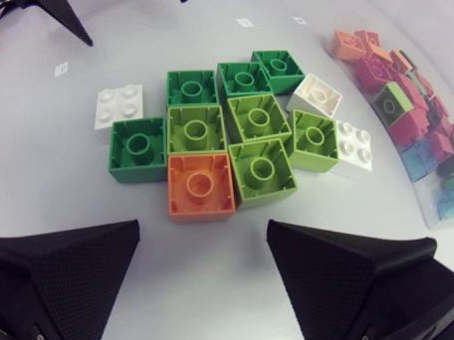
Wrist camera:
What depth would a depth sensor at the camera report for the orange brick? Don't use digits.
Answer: Five inches.
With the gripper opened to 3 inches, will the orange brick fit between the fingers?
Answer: Yes.
